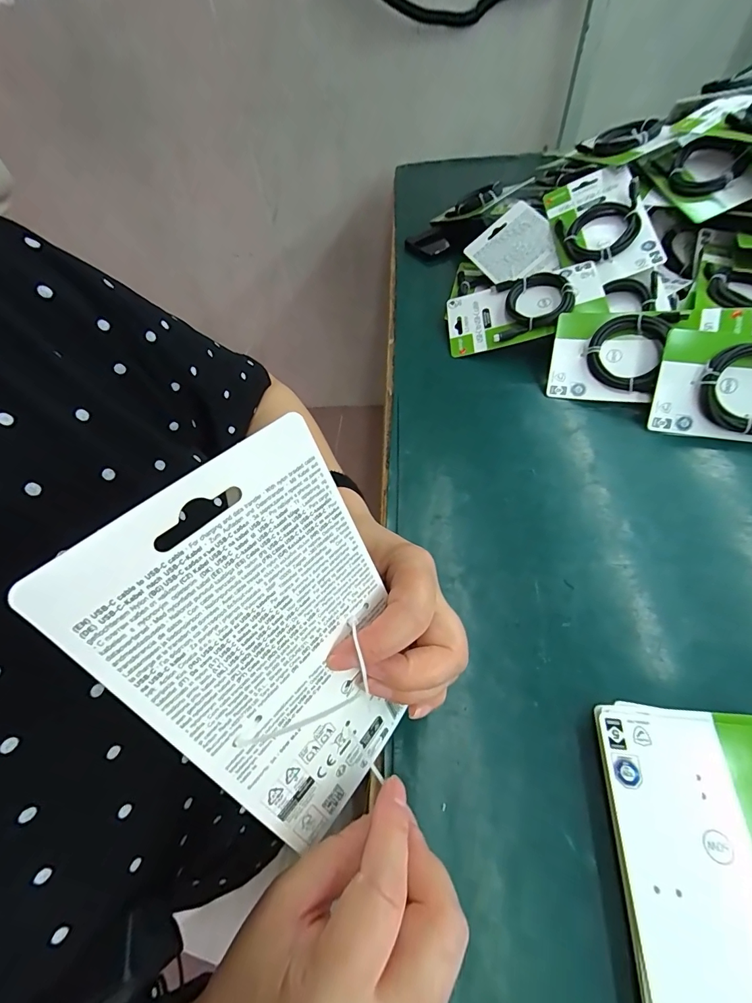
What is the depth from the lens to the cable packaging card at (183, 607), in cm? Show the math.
Edges: (121, 515), (321, 839)
True size parallel to the image plane ≈ 15.7 cm
Size in pixels = √((321 − 121)² + (839 − 515)²) = 381 px
Focal length ≈ 410 px
Distance from the camera = focal length × true size ÷ size in pixels = 410 × 15.7 ÷ 381 = 16.9 cm
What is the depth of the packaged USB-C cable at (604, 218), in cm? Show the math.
Edges: (582, 177), (623, 279)
True size parallel to the image plane ≈ 13.8 cm
Size in pixels = √((623 − 582)² + (279 − 177)²) = 110 px
Distance from the camera = focal length × true size ÷ size in pixels = 410 × 13.8 ÷ 110 = 51.4 cm
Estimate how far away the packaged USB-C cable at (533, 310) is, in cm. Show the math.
Edges: (451, 290), (603, 295)
True size parallel to the image plane ≈ 18.7 cm
Size in pixels = √((603 − 451)² + (295 − 290)²) = 152 px
Distance from the camera = focal length × true size ÷ size in pixels = 410 × 18.7 ÷ 152 = 50.4 cm
